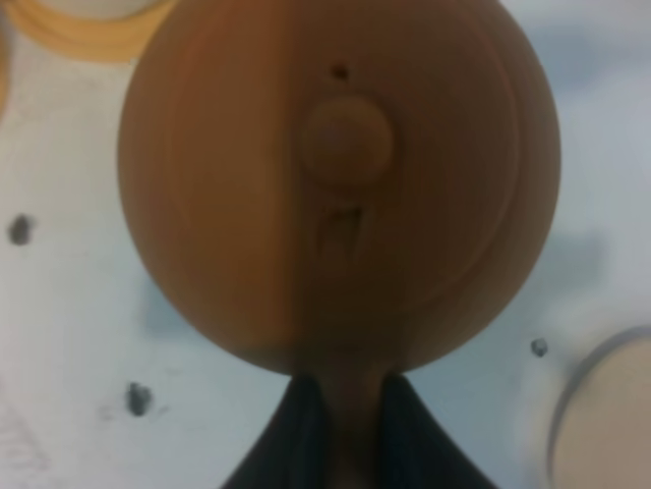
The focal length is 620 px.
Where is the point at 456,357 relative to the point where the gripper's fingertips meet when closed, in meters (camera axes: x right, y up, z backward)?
(0.051, -0.017, -0.141)

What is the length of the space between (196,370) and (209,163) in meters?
0.120

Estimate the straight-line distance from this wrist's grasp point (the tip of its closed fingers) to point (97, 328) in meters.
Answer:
0.126

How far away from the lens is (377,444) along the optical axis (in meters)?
0.106

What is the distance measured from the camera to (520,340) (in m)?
0.271

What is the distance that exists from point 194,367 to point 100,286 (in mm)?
44

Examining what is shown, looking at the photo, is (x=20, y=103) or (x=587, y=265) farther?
(x=587, y=265)

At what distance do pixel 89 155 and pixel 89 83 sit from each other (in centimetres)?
2.4

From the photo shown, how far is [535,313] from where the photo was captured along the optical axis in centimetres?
27.3

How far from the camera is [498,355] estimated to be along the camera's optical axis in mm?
268

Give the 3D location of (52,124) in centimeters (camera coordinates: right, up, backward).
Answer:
(-9.2, 4.1, -21.0)

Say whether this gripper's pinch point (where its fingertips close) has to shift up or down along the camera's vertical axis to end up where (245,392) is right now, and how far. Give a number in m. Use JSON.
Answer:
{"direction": "down", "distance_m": 0.025}

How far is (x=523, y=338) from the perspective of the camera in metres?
0.271

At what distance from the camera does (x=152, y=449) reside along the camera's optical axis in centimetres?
22.3

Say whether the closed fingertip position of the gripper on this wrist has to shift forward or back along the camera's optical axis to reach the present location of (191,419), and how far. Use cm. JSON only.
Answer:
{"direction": "forward", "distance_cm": 10.7}

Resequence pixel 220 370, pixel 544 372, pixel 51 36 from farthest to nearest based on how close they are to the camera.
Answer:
1. pixel 544 372
2. pixel 220 370
3. pixel 51 36

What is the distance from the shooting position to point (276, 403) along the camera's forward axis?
237 mm

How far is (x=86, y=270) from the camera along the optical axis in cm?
21.4

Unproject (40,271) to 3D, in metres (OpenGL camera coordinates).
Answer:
(-0.096, -0.009, -0.209)

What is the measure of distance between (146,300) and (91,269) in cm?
2.1

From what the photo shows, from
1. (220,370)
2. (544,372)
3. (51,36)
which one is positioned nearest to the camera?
(51,36)

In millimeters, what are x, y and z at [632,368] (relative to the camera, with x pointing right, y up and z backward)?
(136, -55, -280)

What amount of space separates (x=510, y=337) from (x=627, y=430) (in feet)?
0.229

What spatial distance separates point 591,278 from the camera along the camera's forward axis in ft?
0.922

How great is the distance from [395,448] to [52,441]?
0.531ft

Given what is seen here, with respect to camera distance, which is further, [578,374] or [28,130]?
[578,374]
